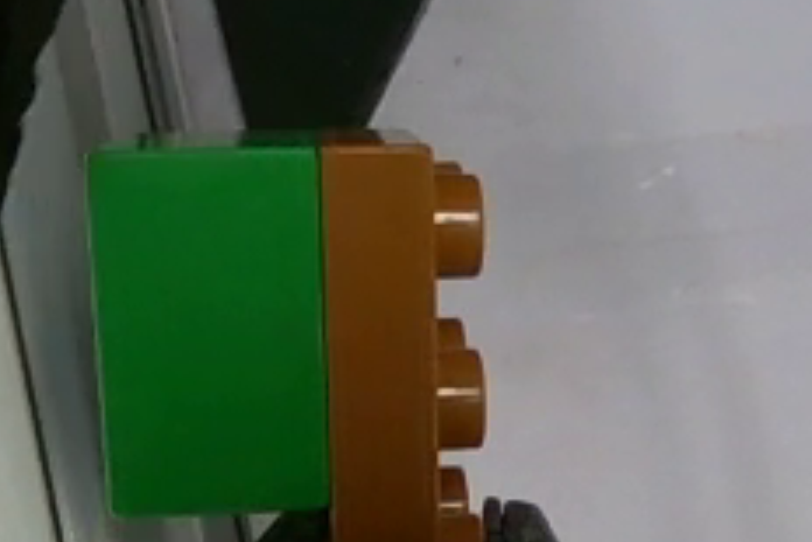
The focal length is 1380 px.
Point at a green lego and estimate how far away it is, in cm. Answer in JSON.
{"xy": [204, 225], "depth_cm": 11.5}
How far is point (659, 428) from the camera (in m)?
0.372
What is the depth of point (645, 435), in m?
0.370
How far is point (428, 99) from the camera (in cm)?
36.0
